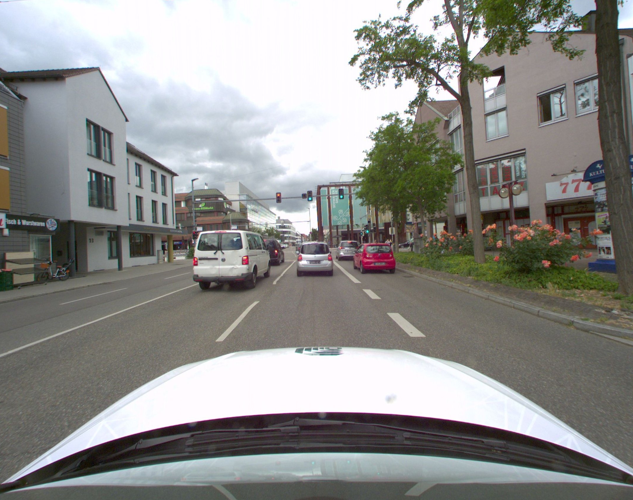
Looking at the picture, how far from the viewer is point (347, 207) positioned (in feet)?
191

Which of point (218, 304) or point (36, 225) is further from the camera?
point (36, 225)

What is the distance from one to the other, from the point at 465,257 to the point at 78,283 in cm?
1870

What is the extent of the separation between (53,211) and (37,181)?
2015 mm

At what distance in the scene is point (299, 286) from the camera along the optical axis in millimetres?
9750

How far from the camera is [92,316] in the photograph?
259 inches

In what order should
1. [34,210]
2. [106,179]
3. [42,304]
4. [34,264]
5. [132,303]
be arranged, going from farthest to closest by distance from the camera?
1. [106,179]
2. [34,210]
3. [34,264]
4. [42,304]
5. [132,303]

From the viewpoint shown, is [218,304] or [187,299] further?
[187,299]

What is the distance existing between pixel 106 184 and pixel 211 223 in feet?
157

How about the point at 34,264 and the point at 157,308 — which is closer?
the point at 157,308

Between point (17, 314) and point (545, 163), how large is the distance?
27.1 m

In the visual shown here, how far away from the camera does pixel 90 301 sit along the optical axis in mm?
8831

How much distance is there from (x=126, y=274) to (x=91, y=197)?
5325 millimetres

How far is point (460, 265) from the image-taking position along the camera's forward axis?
1151 centimetres

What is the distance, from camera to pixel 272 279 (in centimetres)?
1189

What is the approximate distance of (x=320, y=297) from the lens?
7773mm

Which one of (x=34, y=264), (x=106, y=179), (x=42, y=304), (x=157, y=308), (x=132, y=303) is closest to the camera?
(x=157, y=308)

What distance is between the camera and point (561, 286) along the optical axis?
24.0 ft

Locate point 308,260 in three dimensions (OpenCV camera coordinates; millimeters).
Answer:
(-381, 445, 12443)

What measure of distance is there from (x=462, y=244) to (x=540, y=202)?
34.3 ft

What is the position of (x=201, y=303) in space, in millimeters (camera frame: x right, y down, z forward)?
(-2995, 1361, 7506)

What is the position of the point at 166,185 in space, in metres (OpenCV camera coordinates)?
(-17.20, -7.33, 32.40)

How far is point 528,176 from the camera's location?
19939 mm
